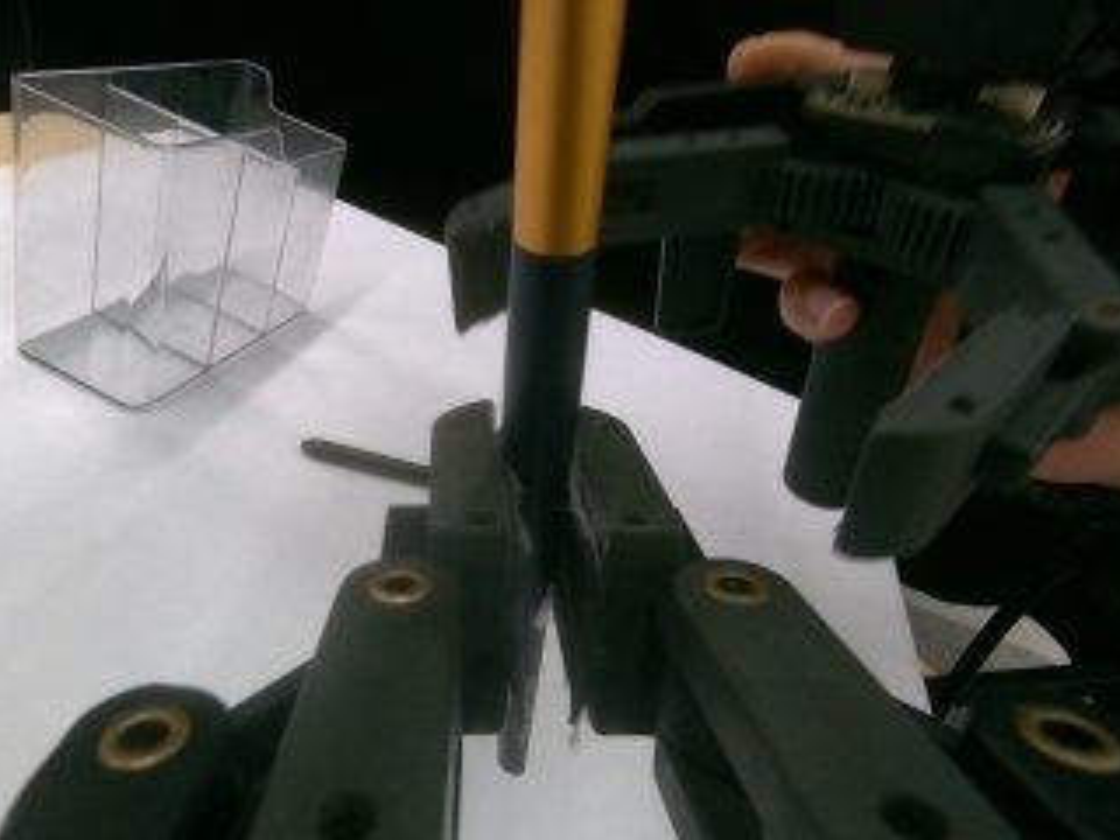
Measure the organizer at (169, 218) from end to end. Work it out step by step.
Physical span ≈ 12.3 cm
Endpoints: (177, 65), (182, 384)
Span in the image = √((182 − 177)² + (384 − 65)²) = 319 px
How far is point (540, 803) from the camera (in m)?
0.20
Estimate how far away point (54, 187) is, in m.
0.24
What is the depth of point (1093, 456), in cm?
19.7
